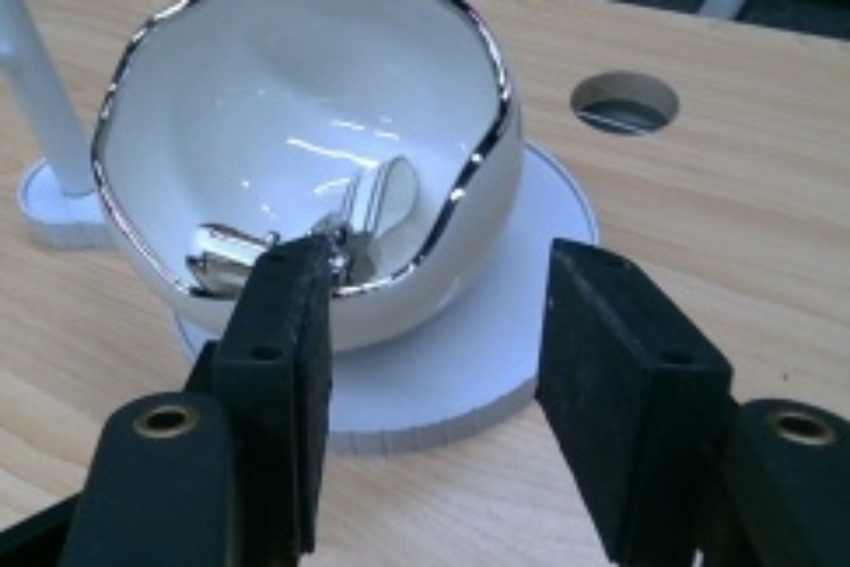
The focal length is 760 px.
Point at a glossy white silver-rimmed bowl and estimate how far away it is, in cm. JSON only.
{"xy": [309, 113], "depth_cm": 29.3}
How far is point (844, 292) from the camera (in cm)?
27.6
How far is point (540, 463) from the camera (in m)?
0.24
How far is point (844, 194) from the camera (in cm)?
30.6
